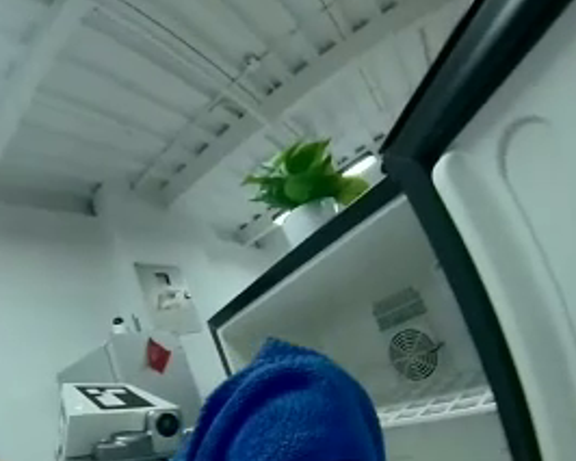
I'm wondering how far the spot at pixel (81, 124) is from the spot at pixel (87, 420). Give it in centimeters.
roughly 234.4 centimeters
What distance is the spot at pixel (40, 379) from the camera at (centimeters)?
It's roughly 138.4 centimeters from the lens.
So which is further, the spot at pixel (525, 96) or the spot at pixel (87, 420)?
I'd go with the spot at pixel (87, 420).
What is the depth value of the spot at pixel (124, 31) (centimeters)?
Somewhere near 162.2 centimeters.
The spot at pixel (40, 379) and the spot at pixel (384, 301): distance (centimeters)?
Around 187.6 centimeters.
